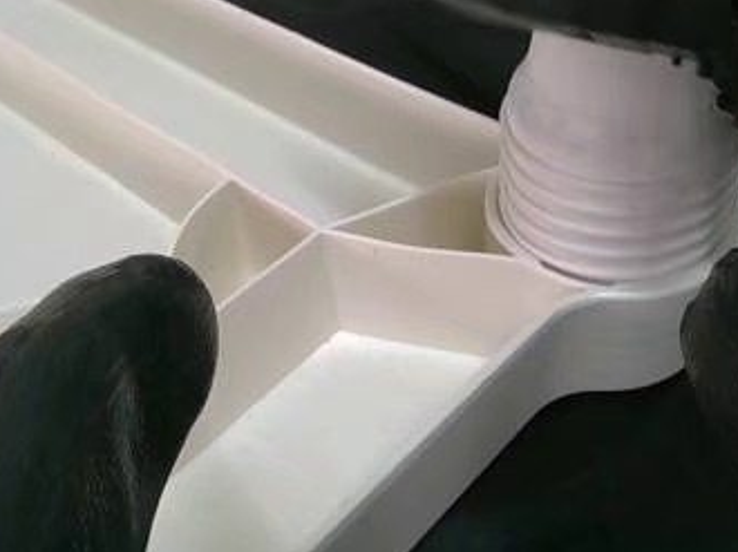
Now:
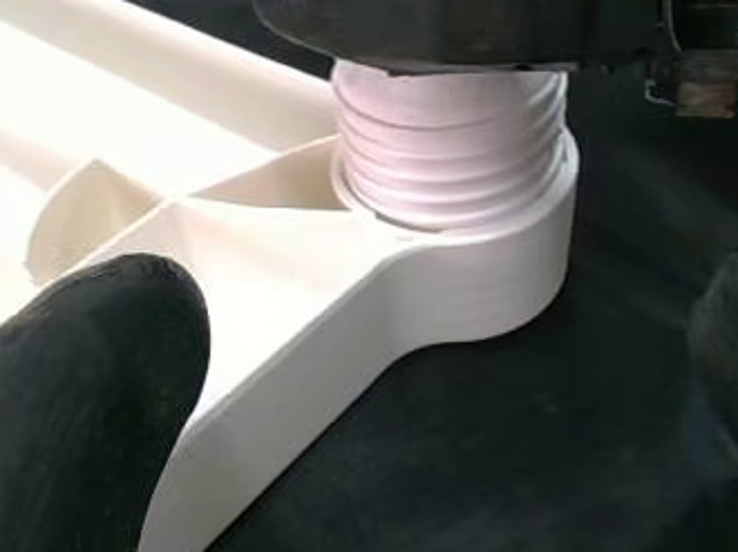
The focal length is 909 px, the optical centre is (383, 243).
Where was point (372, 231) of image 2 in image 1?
[534, 278]
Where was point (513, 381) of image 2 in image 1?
[660, 439]
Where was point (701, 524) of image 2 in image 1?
out of view
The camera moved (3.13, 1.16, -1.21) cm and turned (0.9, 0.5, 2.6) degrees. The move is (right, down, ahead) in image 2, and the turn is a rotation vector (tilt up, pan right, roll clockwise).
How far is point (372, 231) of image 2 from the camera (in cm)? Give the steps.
Same point in image 1: (534, 278)
Lens distortion: small
Without the rotation = (534, 278) rotated by (-0.9, -0.5, -2.6) degrees = (528, 286)
Disparity in x = 528 - 372 = 156 px
Pixels from centre = 528 - 383 = 145 px
Depth = (focal length * move right - pixels from centre * move ahead) / disparity = (909 * 3.13 - 145 * (-1.21)) / 156 = (2845.17 - (-175.45)) / 156 = 3020.62 / 156 = 19.4 cm
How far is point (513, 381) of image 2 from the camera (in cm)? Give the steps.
Same point in image 1: (660, 439)
Lens distortion: small
Without the rotation = (660, 439) rotated by (-0.9, -0.5, -2.6) degrees = (661, 441)
Disparity in x = 661 - 513 = 148 px
Pixels from centre = 661 - 383 = 278 px
Depth = (focal length * move right - pixels from centre * move ahead) / disparity = (909 * 3.13 - 278 * (-1.21)) / 148 = (2845.17 - (-336.38)) / 148 = 3181.55 / 148 = 21.5 cm
